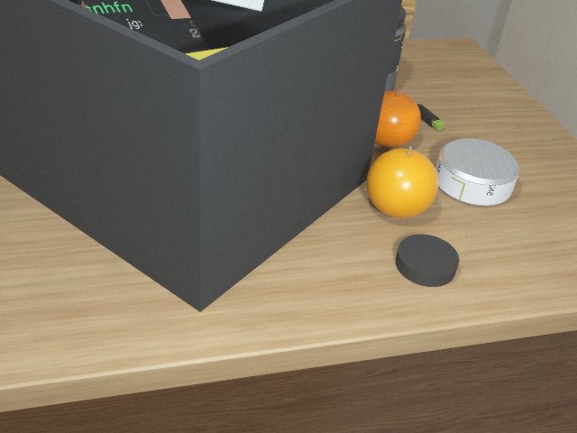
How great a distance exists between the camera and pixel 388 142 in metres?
0.746

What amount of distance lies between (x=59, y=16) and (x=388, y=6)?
10.73 inches

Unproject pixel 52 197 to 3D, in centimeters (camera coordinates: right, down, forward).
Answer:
(-22.0, -1.8, 61.7)

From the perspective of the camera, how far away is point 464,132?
2.658 ft

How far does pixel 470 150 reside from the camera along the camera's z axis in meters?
0.713

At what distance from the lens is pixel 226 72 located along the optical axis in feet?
1.420

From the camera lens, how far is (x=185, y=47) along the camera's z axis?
597 mm

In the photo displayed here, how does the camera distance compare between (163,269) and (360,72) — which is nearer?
(163,269)

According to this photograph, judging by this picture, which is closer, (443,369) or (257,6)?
(257,6)

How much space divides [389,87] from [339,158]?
0.242 metres

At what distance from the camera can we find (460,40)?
1.027 meters

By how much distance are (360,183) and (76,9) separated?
1.138ft

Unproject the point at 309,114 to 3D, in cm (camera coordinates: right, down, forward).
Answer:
(1.8, -8.5, 54.7)

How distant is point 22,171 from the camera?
631 mm

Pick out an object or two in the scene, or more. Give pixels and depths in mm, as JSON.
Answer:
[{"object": "can", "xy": [476, 172], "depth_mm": 680}, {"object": "plug", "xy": [430, 118], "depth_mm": 807}, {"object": "cap", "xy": [426, 260], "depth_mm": 599}]

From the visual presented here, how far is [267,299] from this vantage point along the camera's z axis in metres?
0.566

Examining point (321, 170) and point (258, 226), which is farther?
point (321, 170)

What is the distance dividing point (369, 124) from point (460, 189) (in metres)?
0.120
